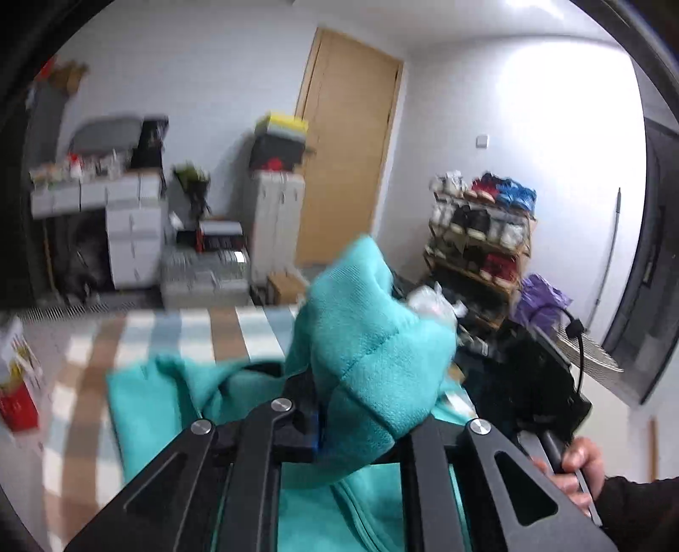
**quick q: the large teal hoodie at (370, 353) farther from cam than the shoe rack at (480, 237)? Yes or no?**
no

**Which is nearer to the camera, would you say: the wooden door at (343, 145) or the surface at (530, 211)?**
the surface at (530, 211)

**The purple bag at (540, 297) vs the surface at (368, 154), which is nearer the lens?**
the purple bag at (540, 297)

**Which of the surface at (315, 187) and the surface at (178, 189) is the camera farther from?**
the surface at (315, 187)

